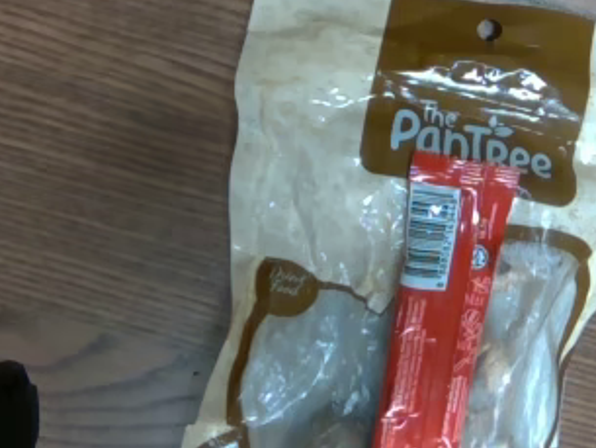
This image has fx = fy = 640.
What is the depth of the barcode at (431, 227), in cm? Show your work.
Actual size ≈ 3.2 cm
Edges: (425, 289), (436, 186)
Size in the image = sqrt((436 - 425)^2 + (289 - 186)^2) = 104 px
Depth = focal length * actual size / size in the image = 640 * 3.2 / 104 = 19.7 cm
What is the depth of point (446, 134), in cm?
20.0
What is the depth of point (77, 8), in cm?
21.6
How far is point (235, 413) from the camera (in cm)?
22.2
